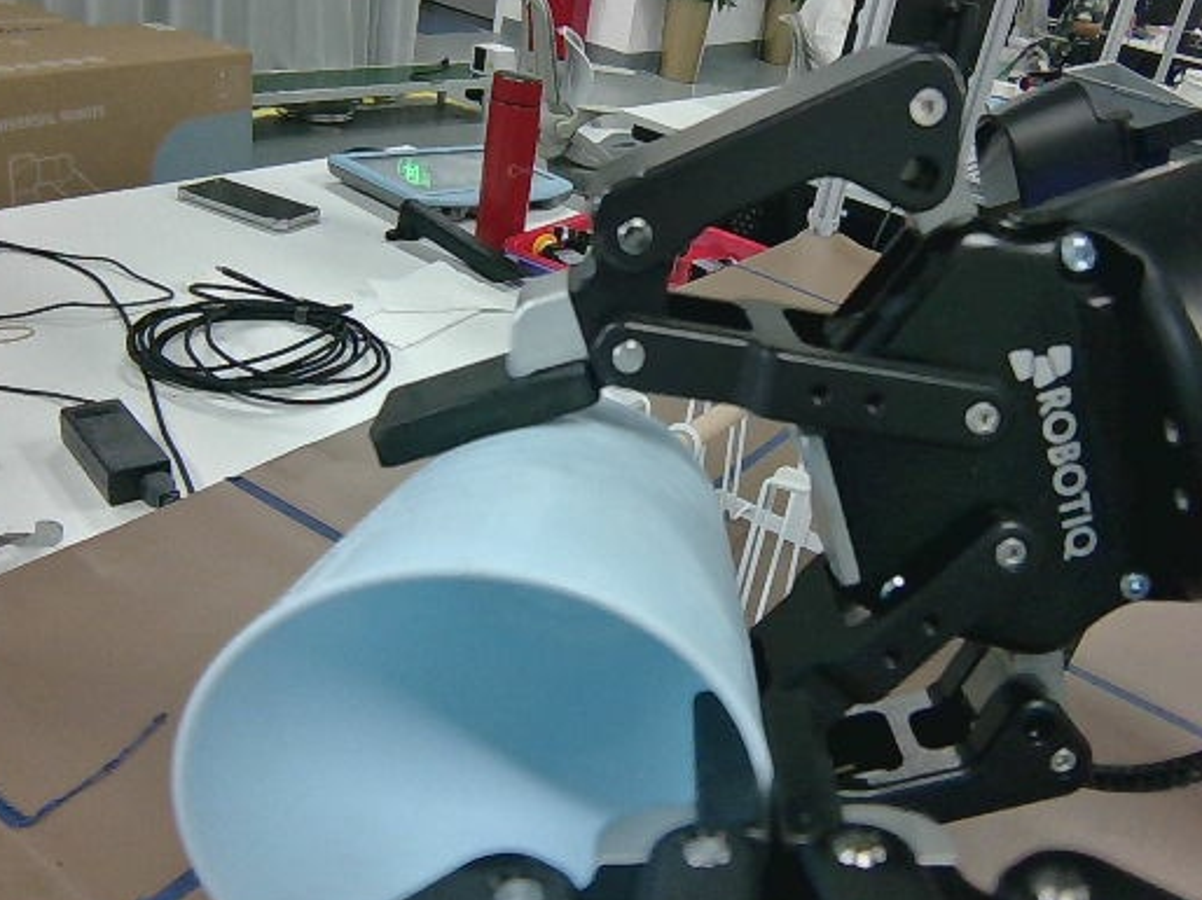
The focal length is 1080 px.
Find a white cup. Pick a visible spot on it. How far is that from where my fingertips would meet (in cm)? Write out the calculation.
Where the fingertips would meet: pixel (770, 760), depth ≈ 16.0 cm
White cup: pixel (471, 688), depth ≈ 18.6 cm
Forward = object depth - fingertip depth = 18.6 - 16.0 = 2.6 cm
Right of the fingertips ≈ -4.9 cm
Down from the fingertips ≈ -0.3 cm
Straight-line distance = sqrt(forward^2 + right^2 + down^2) = sqrt(2.6^2 + (-4.9)^2 + (-0.3)^2) = 5.6 cm
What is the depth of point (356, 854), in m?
0.161
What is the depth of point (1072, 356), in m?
0.176
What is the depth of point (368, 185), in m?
1.469
